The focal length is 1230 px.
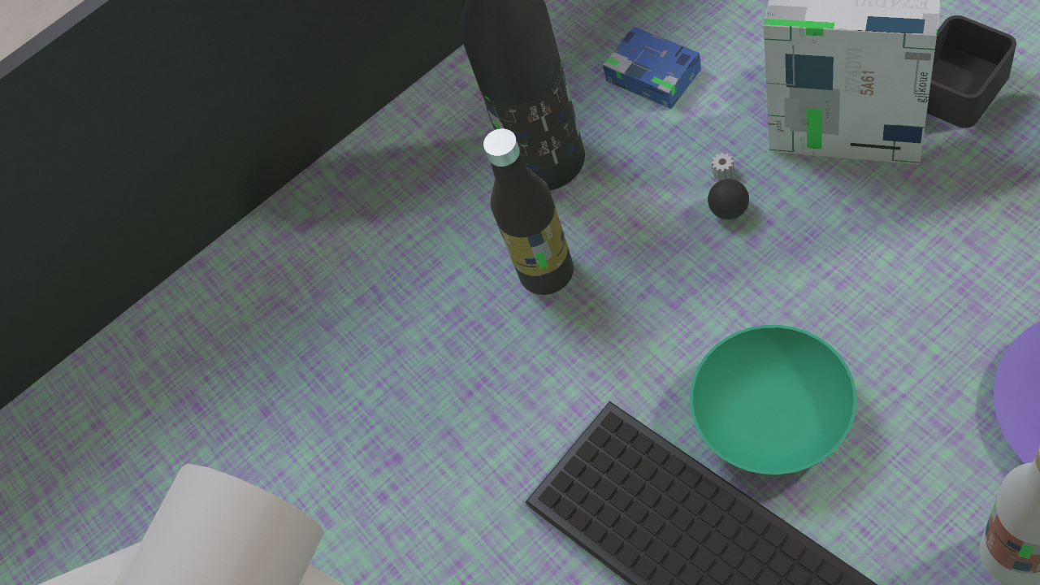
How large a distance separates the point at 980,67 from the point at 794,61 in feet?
0.878

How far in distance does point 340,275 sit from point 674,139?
0.400 m

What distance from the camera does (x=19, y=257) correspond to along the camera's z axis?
1.258 m

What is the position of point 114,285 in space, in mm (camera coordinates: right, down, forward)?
(-450, -8, 1368)

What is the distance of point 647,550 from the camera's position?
44.40 inches

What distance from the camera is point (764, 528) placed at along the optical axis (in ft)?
3.661

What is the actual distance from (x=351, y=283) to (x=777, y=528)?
1.750 ft

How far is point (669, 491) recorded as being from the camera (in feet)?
3.778

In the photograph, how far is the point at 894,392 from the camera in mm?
1172

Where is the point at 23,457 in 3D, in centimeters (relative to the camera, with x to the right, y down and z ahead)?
(-53.6, 17.8, 133.5)

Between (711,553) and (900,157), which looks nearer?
(711,553)

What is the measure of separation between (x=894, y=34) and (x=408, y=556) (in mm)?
668

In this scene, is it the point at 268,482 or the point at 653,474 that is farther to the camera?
the point at 268,482

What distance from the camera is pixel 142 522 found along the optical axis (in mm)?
1267

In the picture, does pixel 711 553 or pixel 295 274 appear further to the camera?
pixel 295 274

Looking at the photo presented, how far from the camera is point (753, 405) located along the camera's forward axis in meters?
1.190

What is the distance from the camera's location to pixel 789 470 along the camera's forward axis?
1111 millimetres
